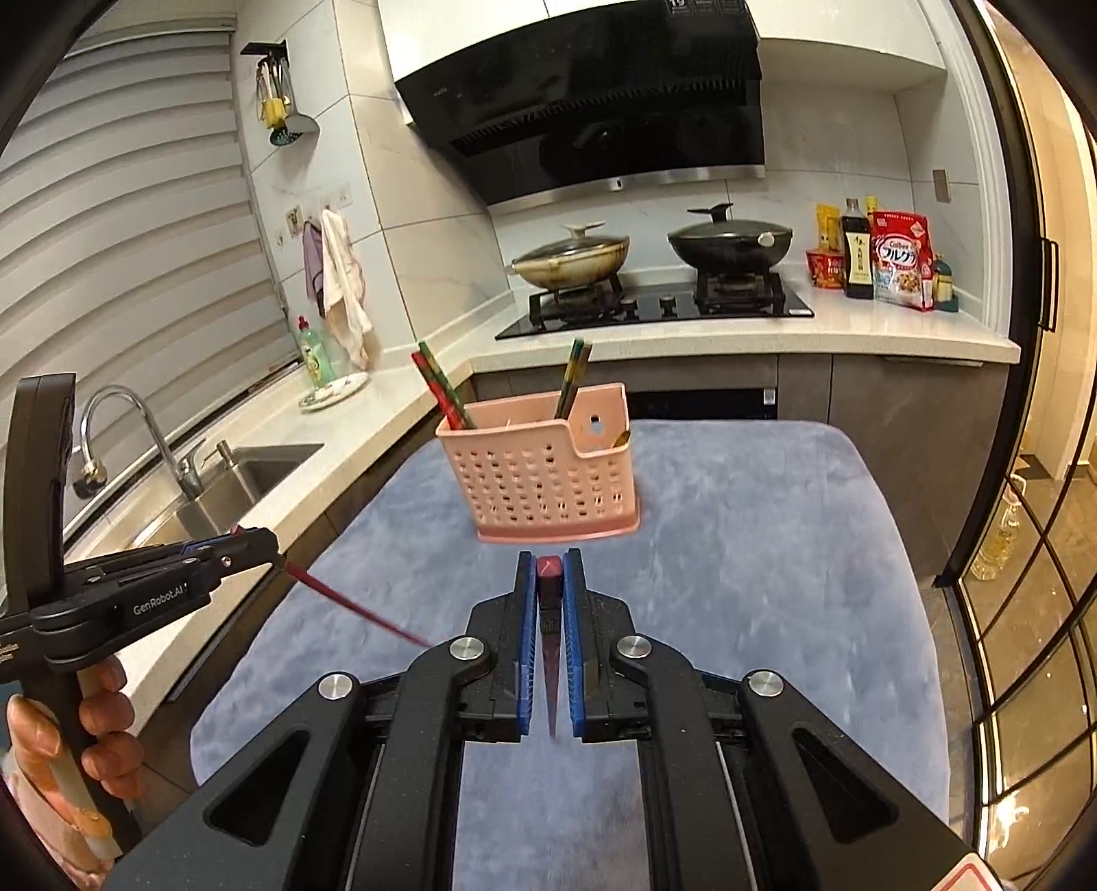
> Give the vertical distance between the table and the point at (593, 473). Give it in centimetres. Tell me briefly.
Its height is 8.2 centimeters.
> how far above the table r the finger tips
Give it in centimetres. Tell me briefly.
The tips are 21.6 centimeters up.
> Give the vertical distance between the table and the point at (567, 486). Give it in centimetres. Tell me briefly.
It's 7.0 centimeters up.
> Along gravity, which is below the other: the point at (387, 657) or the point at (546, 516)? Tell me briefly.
The point at (387, 657) is lower.
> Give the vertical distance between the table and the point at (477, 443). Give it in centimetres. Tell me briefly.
It's 13.0 centimeters up.
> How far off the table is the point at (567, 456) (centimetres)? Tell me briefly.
Its height is 10.6 centimeters.
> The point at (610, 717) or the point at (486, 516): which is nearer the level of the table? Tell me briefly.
The point at (486, 516) is lower.
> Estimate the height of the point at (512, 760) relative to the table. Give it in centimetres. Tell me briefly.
It's 0.0 centimeters up.
